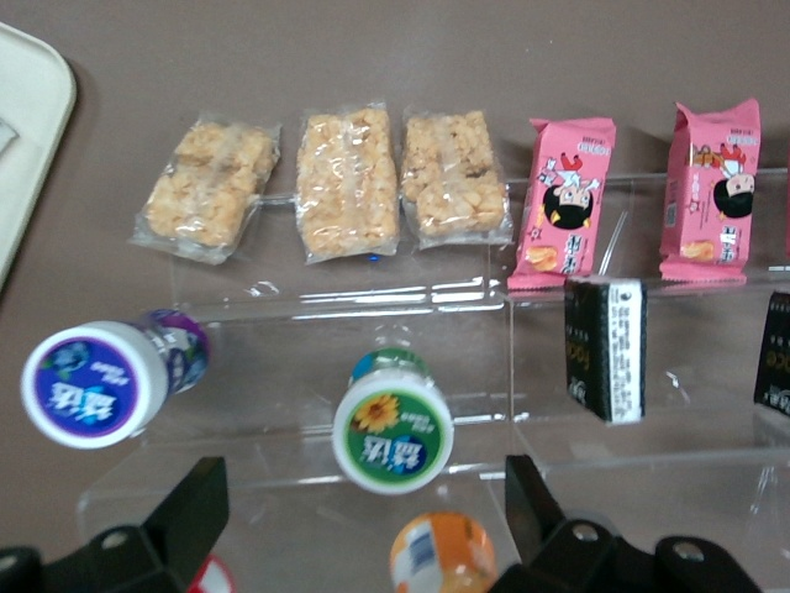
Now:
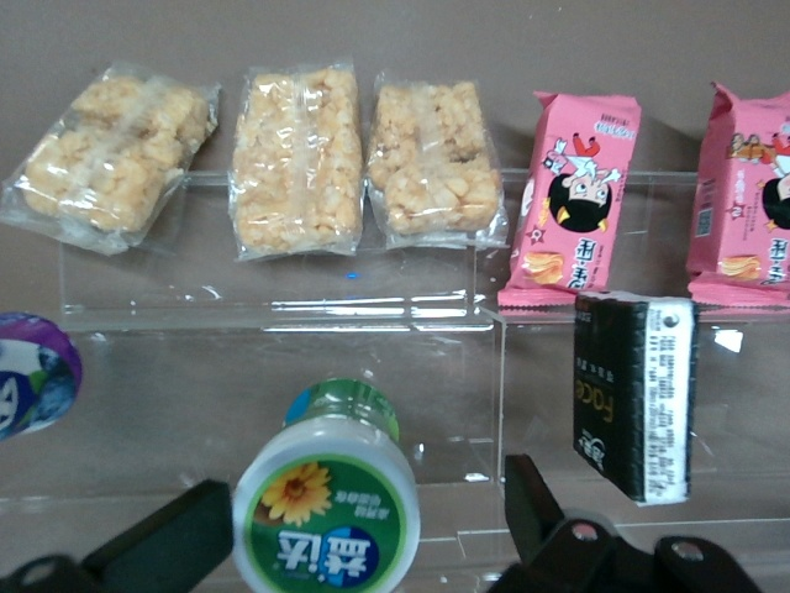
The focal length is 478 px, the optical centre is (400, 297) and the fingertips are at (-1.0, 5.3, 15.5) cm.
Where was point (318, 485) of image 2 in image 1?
[391, 408]
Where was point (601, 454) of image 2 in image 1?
[584, 392]
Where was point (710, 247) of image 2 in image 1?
[675, 235]
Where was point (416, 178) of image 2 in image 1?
[440, 193]
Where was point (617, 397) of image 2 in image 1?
[591, 350]
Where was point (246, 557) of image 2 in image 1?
[343, 452]
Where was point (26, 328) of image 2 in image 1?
[175, 319]
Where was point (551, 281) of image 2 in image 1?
[548, 268]
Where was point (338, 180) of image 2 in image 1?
[381, 198]
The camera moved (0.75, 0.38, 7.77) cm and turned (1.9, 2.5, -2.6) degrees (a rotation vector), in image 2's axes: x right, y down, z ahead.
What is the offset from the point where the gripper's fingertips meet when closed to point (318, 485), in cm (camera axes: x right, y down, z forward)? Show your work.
Match in image 1: (391, 408)
Lens distortion: small
Without the rotation = (391, 408) rotated by (-1.9, -2.5, 2.6) degrees = (365, 424)
Shift in y = 424 - 485 = -61 px
Pixels from centre = 424 - 297 = 127 px
Depth = (focal length * move down - pixels from centre * move ahead) / shift = (478 * 0.38 - 127 * 7.77) / (-61) = (181.64 - 986.79) / (-61) = -805.15 / (-61) = 13.2 cm
Right of the camera = (x - centre x) * depth / focal length = (318 - 400) * 13.2 / 478 = -2.3 cm
Down from the camera = (y - centre y) * depth / focal length = (485 - 297) * 13.2 / 478 = 5.2 cm
From the fingertips = (right, down, depth) - fingertips = (-2.3, 5.2, 13.2) - (-1.0, 5.3, 15.5) = (-1.3, -0.1, -2.3) cm
If I closed now, would that point be between the fingertips? yes
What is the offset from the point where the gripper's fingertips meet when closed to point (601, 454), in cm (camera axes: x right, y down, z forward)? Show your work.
Match in image 1: (584, 392)
Lens distortion: small
Without the rotation = (584, 392) rotated by (-1.9, -2.5, 2.6) degrees = (557, 415)
Shift in x = 557 - 601 = -44 px
Pixels from centre = 557 - 400 = 157 px
Depth = (focal length * move right - pixels from centre * move ahead) / shift = (478 * 0.75 - 157 * 7.77) / (-44) = (358.5 - 1219.89) / (-44) = -861.39 / (-44) = 19.6 cm
Right of the camera = (x - centre x) * depth / focal length = (601 - 400) * 19.6 / 478 = 8.2 cm
Down from the camera = (y - centre y) * depth / focal length = (454 - 297) * 19.6 / 478 = 6.4 cm
From the fingertips = (right, down, depth) - fingertips = (8.2, 6.4, 19.6) - (-1.0, 5.3, 15.5) = (9.2, 1.1, 4.1) cm
If I closed now, would that point be between the fingertips? no
